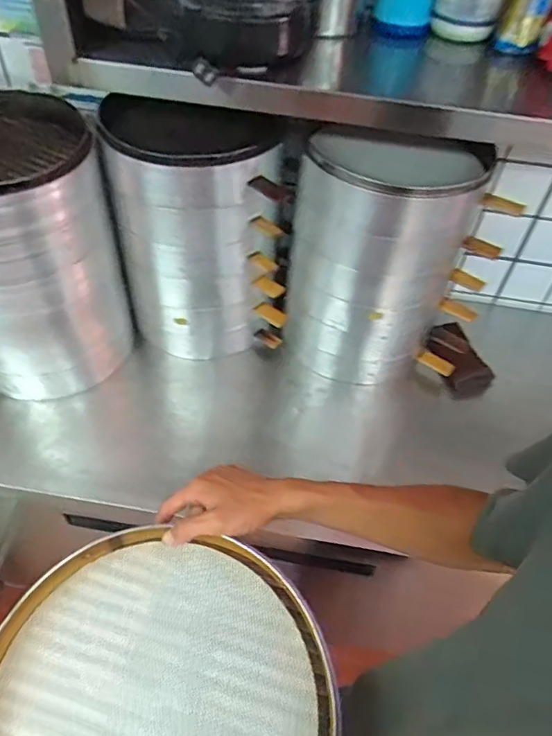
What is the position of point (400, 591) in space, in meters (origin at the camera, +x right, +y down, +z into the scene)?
(0.240, 0.431, 1.012)

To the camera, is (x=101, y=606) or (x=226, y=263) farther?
(x=226, y=263)

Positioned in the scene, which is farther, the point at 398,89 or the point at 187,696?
the point at 398,89

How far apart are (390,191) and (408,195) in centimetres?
2.4

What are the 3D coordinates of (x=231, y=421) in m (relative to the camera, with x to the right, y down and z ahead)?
(-0.079, 0.094, 0.923)

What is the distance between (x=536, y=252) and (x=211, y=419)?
732 mm

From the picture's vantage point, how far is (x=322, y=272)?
32.72 inches

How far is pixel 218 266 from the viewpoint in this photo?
87.4cm

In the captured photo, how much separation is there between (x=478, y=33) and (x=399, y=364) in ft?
1.67

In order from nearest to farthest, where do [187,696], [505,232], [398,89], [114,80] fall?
[187,696], [114,80], [398,89], [505,232]

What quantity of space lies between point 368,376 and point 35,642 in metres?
0.67

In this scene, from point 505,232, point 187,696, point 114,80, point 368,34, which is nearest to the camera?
point 187,696

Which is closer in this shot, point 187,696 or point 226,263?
point 187,696

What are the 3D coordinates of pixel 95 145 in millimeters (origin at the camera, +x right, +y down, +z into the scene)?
(-253, -312, 735)

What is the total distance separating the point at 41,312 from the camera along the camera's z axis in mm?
821

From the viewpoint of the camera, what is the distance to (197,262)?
33.16 inches

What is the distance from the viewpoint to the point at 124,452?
0.89 meters

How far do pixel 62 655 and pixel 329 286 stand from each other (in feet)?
1.97

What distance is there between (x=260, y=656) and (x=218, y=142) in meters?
0.71

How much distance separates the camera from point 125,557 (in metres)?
0.50

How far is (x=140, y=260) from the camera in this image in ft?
2.83

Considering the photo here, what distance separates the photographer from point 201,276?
0.86m

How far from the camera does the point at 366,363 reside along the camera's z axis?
94.2 cm
